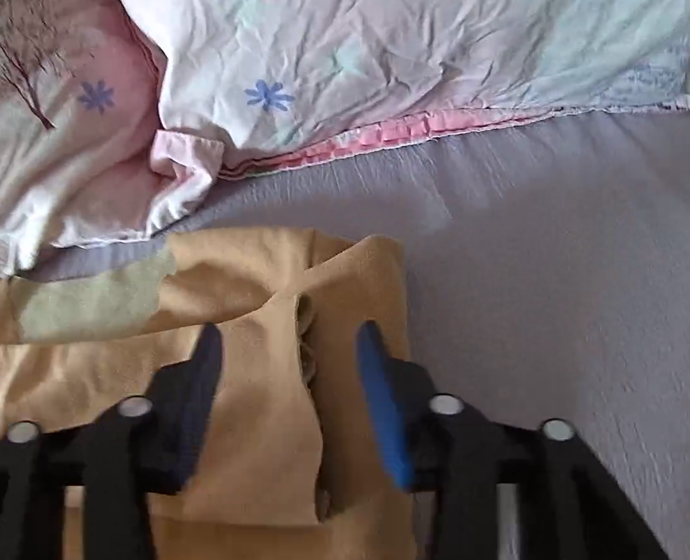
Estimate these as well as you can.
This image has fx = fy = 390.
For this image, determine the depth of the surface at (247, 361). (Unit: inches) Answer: 6.1
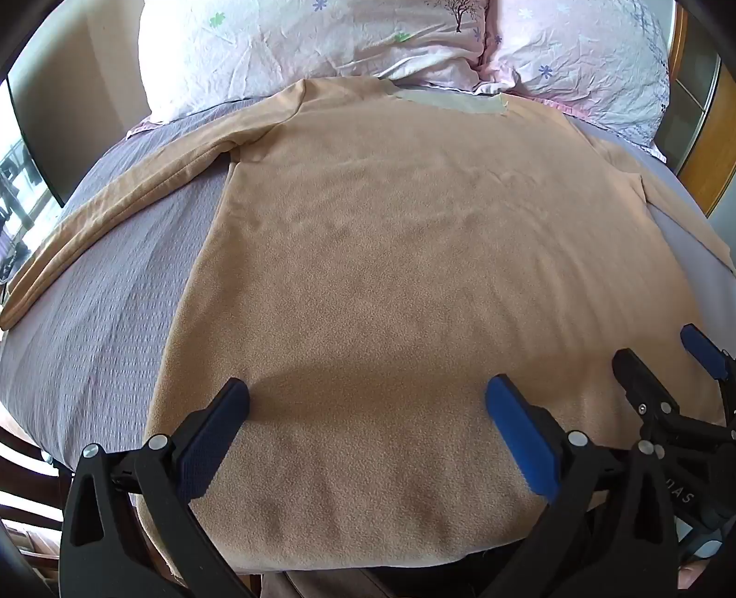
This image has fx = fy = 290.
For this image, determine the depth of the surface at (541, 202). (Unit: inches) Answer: 6.9
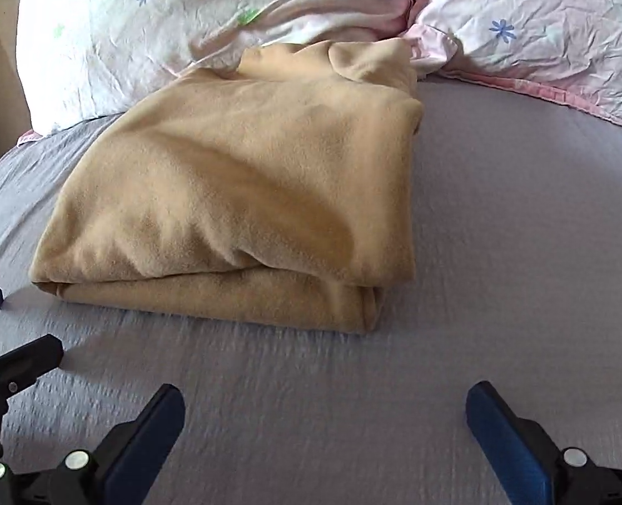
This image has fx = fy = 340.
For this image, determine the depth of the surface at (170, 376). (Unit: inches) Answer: 5.0
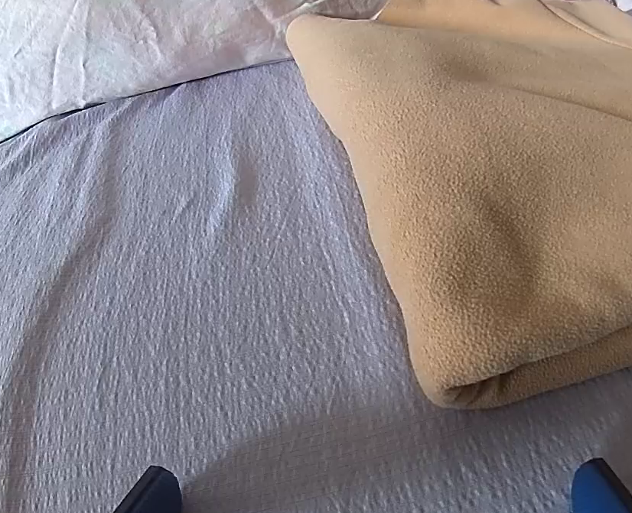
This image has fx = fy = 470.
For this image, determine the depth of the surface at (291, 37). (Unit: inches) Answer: 9.5
